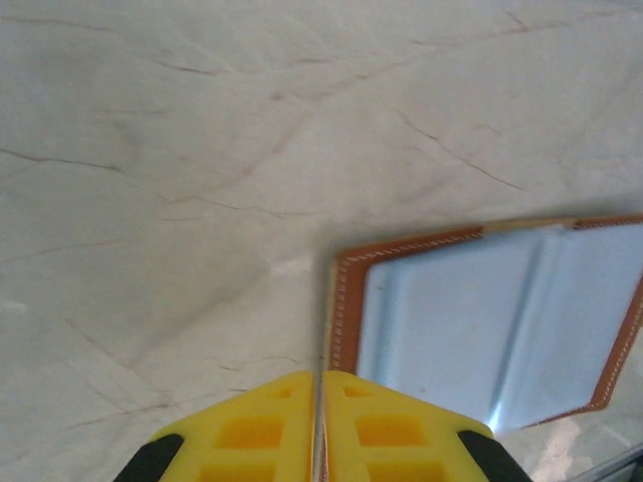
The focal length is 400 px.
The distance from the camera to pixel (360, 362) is 124 mm.
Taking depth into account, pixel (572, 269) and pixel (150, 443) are 153 mm apart.
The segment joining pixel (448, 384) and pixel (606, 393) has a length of 112 mm.
